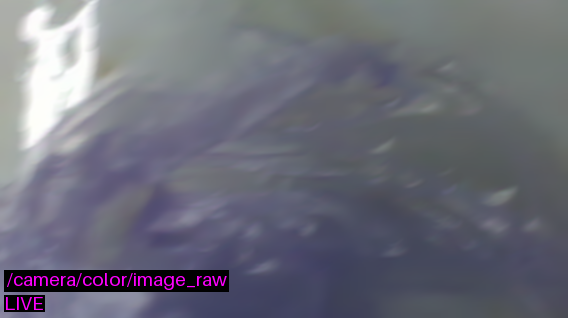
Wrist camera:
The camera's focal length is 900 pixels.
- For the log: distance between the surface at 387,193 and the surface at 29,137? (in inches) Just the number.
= 6.9
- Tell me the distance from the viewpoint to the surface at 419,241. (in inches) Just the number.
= 13.1
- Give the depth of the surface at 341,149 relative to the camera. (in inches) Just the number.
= 13.7
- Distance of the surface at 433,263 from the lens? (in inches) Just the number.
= 13.0
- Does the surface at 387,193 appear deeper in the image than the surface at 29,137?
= nope
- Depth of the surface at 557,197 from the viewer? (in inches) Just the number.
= 14.3
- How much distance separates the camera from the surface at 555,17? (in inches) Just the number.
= 14.6
